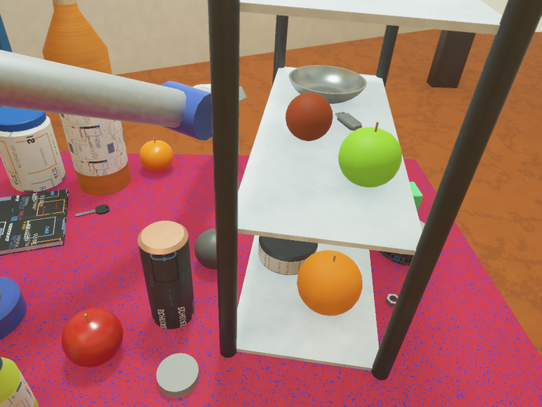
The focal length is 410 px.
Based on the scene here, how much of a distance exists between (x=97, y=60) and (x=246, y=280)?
1.239 feet

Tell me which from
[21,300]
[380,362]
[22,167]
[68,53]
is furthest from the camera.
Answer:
[22,167]

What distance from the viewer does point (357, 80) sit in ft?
2.03

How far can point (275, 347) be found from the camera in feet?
1.58

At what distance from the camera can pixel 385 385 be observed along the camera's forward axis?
457 mm

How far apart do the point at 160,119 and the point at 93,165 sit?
23.0 centimetres

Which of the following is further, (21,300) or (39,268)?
(39,268)

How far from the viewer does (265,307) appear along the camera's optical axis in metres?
0.53

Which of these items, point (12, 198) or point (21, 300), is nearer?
point (21, 300)

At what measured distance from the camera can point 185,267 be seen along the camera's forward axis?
0.45m

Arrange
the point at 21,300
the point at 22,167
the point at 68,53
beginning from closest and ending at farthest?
the point at 21,300 < the point at 68,53 < the point at 22,167

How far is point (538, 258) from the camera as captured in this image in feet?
5.65

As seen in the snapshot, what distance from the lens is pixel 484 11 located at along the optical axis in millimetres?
271

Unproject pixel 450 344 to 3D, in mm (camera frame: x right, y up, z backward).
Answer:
(222, -174, -505)

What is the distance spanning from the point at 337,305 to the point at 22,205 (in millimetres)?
520

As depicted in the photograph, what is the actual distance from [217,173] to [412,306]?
0.22 metres

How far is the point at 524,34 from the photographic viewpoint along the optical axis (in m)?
0.24

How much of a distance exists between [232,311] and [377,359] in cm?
16.9

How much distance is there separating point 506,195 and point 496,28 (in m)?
2.12

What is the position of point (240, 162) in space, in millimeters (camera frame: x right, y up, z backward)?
(-60, 82, -814)

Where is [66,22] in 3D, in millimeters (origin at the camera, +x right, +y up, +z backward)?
(-277, 246, -555)

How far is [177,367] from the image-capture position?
446 mm
